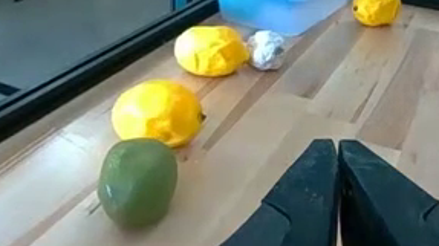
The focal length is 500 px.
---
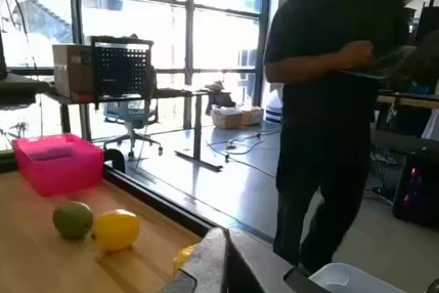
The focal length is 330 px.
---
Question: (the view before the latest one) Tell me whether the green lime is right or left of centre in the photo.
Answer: left

